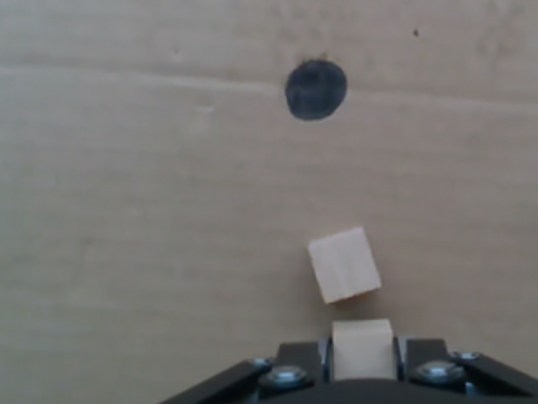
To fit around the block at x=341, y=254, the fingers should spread 19 mm.
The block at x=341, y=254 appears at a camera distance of 268 mm.
